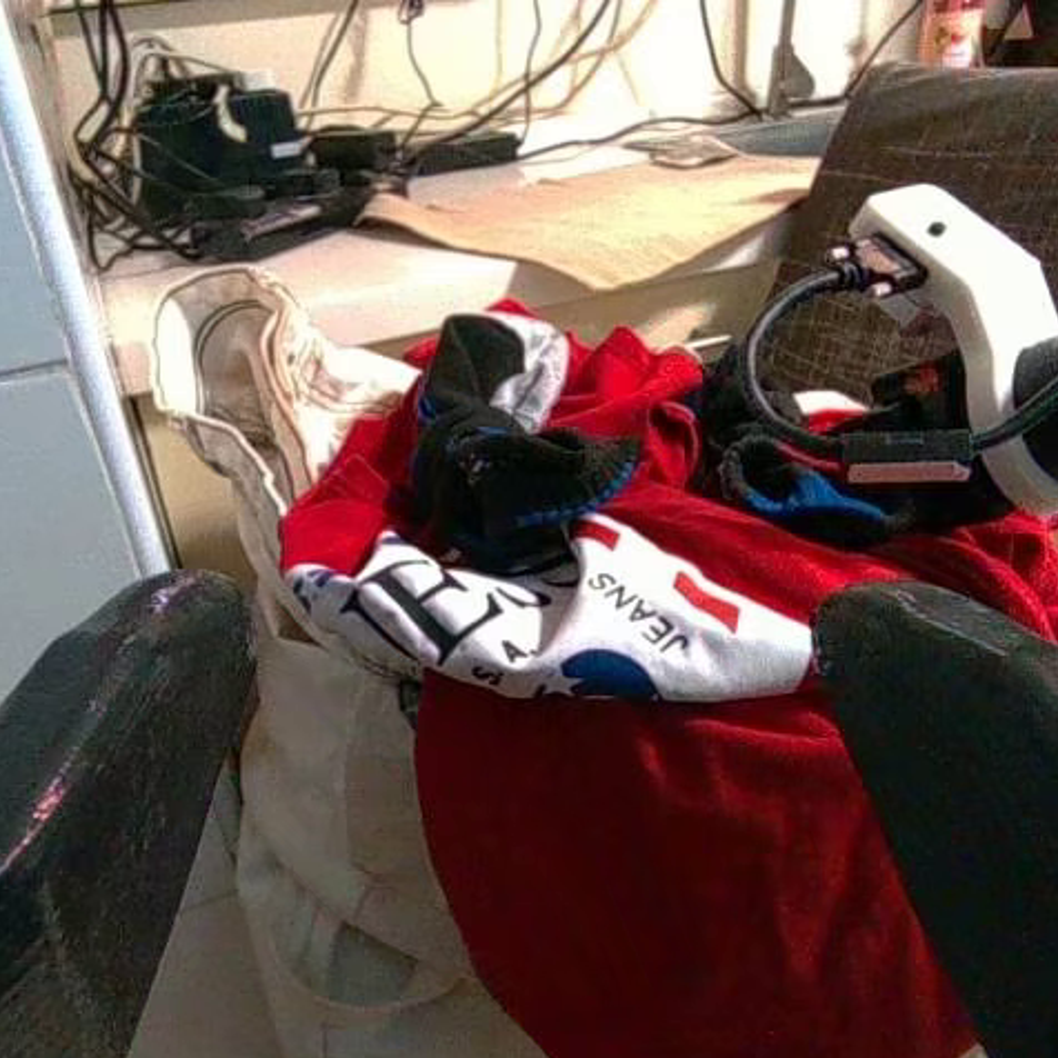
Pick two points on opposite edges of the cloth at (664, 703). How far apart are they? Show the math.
Actual size ≈ 18.3 cm
Edges: (517, 1018), (752, 517)
Size in the image = sqrt((752 - 517)^2 + (1018 - 517)^2) = 553 px
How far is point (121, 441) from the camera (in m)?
0.344
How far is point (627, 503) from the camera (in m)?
0.298
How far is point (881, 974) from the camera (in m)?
0.250
